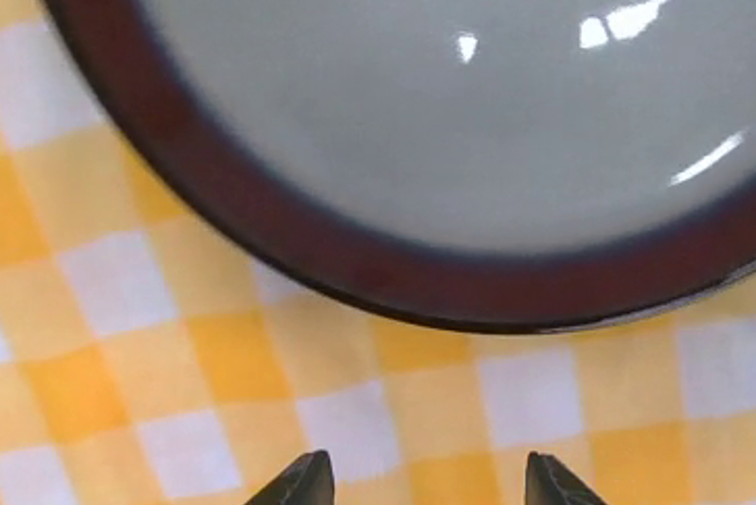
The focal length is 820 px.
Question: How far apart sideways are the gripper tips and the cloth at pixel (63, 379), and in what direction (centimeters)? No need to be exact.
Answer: 10cm left

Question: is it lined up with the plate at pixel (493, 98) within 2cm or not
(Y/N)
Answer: N

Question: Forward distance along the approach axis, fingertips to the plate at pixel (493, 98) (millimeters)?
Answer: 78mm

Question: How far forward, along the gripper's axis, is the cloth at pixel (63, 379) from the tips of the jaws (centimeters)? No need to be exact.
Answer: 6cm

